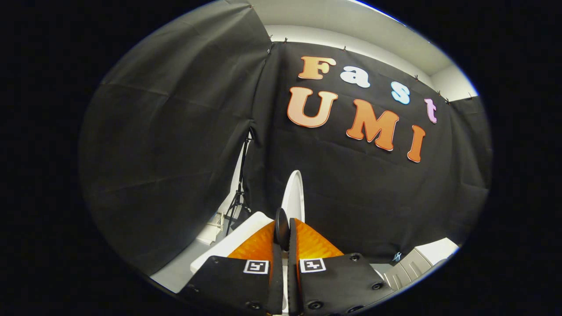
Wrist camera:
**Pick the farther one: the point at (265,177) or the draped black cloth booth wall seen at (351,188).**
My answer is the point at (265,177).

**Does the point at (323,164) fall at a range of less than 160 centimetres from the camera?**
yes

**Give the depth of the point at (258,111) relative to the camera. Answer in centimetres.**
The camera is 110.8 centimetres from the point at (258,111).

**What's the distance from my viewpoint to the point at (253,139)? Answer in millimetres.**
The point at (253,139) sits about 1207 millimetres away.

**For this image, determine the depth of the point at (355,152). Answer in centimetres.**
The point at (355,152) sits about 94.8 centimetres away.

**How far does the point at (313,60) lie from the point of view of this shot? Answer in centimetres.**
About 93.9 centimetres.

